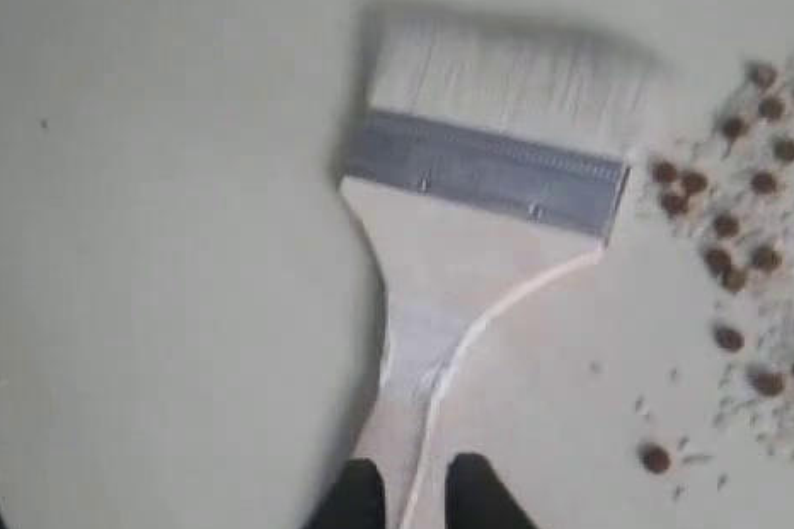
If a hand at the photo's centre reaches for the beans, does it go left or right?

Right

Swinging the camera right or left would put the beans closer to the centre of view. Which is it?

Right

